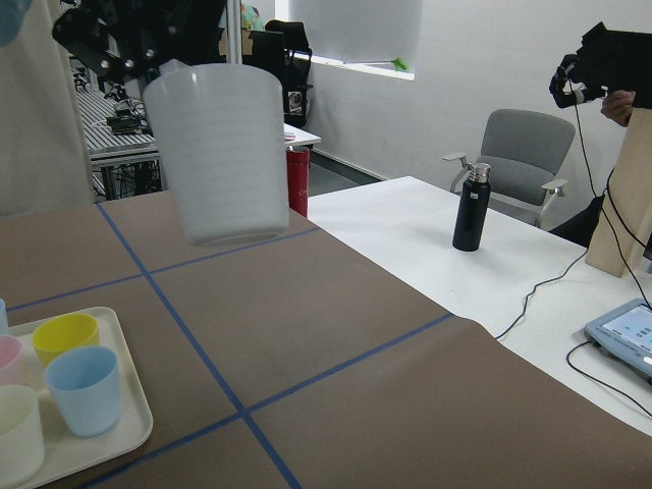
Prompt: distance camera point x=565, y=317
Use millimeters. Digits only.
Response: 1004

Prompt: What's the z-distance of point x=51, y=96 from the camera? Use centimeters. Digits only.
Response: 149.0

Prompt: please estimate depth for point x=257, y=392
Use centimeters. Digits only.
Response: 63.1

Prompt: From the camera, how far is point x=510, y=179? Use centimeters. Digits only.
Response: 241.9

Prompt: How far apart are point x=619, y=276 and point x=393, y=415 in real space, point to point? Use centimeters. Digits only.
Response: 85.7

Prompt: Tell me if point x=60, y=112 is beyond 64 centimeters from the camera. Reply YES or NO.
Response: YES.

